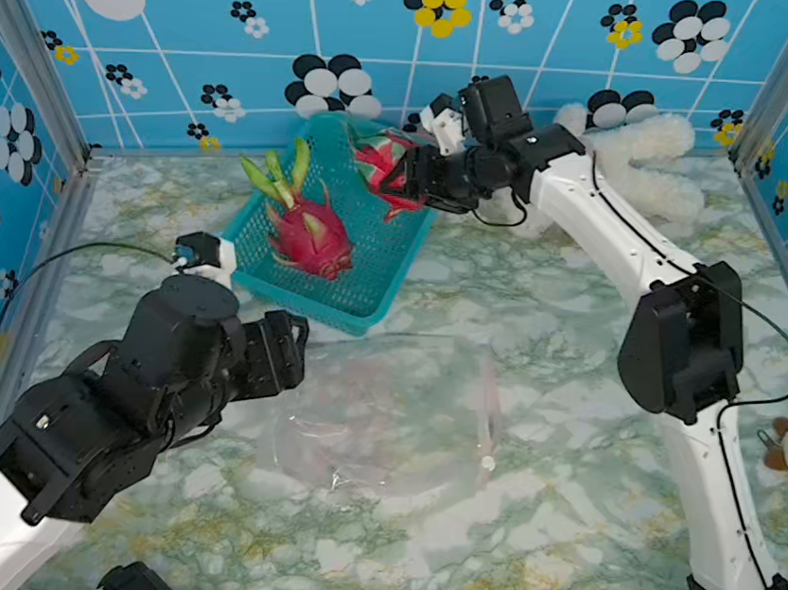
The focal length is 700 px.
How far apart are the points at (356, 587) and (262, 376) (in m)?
0.366
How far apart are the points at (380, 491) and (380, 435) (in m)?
0.080
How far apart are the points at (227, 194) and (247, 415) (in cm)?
40.4
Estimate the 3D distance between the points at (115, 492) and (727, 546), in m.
0.539
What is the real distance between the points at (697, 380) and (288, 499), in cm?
50.8
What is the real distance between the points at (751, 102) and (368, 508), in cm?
92.3
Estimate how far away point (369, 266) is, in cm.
106.4
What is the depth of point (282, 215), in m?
1.013
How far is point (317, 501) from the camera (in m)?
0.854
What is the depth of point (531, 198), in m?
0.731
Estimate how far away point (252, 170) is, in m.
1.037
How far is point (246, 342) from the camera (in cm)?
58.1
